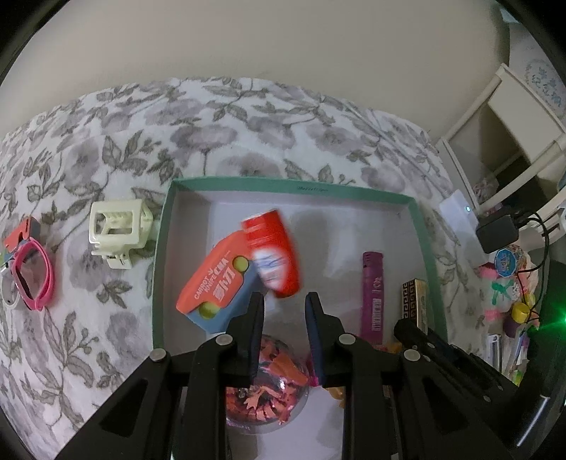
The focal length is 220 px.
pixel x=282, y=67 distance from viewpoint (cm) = 27
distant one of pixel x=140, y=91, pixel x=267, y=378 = pixel x=140, y=91
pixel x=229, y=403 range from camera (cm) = 10
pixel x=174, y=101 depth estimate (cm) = 22
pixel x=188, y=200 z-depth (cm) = 16
